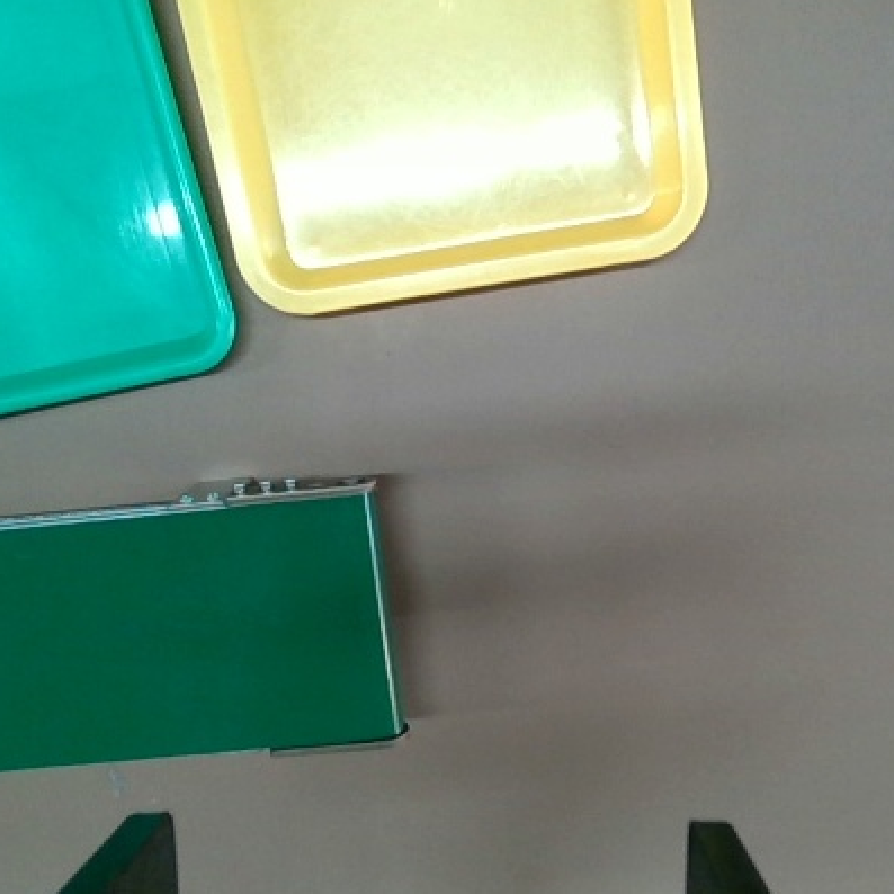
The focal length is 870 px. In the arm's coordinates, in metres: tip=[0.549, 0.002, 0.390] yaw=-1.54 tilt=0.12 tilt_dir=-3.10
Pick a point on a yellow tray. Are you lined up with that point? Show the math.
Yellow tray: pixel (419, 136)
Where the gripper would land: (473, 472)
Gap right in the picture: about -0.027 m
Gap up in the picture: about 0.196 m
Picture right, in the arm's axes = (cos(yaw), sin(yaw)) = (cos(-1.54), sin(-1.54)) = (0.031, -1.000)
Picture up, in the arm's axes = (-sin(yaw), cos(yaw)) = (1.000, 0.031)
Move = gap right * picture right + gap up * picture up = -0.027 * (0.031, -1.000) + 0.196 * (1.000, 0.031) = (0.195, 0.033) m
Target = tip + move = (0.549, 0.002) + (0.195, 0.033) = (0.744, 0.035) m
Length of the move = sqrt(0.195^2 + 0.033^2) = 0.198 m
Lined up (within 0.02 m)? 0.198 >= 0.02, so no
